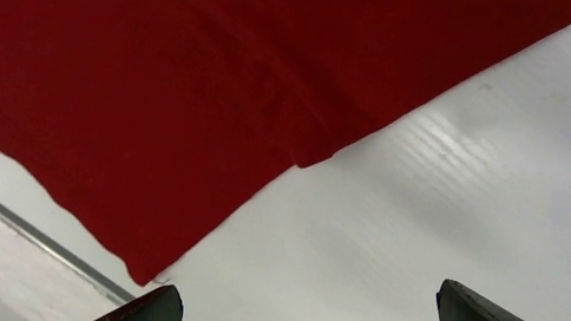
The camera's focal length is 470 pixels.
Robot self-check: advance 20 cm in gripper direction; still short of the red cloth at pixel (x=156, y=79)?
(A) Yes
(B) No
B
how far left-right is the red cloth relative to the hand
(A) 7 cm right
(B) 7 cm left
B
